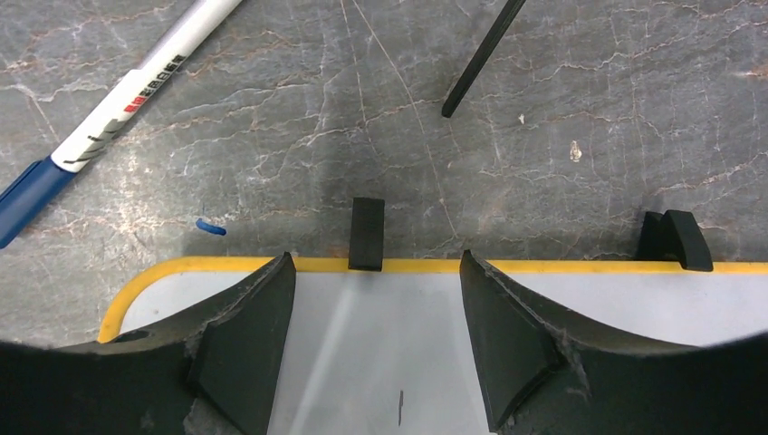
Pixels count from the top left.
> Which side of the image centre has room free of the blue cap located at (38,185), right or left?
right
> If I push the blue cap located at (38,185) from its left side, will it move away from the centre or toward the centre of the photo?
toward the centre
